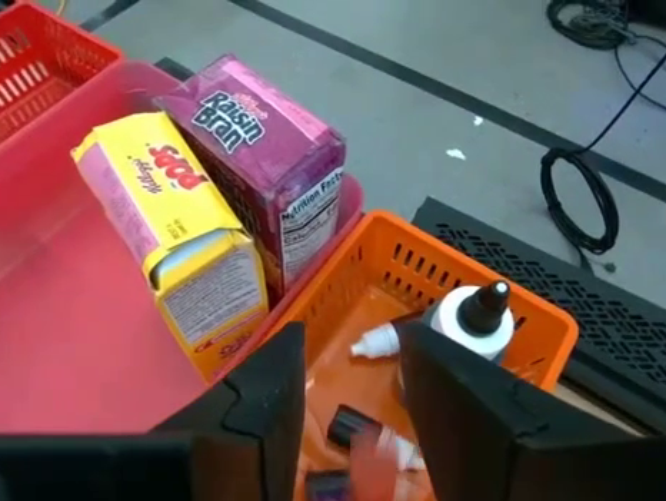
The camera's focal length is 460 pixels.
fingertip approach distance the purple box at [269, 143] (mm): 82
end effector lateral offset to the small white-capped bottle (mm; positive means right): 48
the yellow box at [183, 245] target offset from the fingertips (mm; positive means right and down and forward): (-50, -8, 45)
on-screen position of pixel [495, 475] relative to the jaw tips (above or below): below
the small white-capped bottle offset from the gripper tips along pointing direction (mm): 49
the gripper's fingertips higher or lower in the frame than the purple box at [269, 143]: lower
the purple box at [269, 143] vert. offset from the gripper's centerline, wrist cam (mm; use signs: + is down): -36
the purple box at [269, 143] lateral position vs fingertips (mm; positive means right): -25
